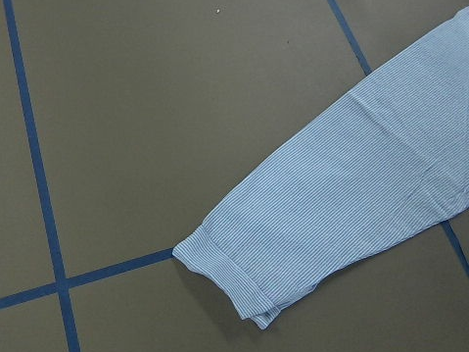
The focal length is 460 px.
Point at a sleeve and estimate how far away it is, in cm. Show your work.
Position in the image: (416, 143)
Edges: (334, 103), (421, 230)
Apparent size = sqrt((421 - 334)^2 + (230 - 103)^2) = 154 px
Actual size ≈ 17.1 cm
Distance = focal length * actual size / apparent size = 460 * 17.1 / 154 = 51.1 cm
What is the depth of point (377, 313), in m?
0.451
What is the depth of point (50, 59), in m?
0.534
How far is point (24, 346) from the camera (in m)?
0.417
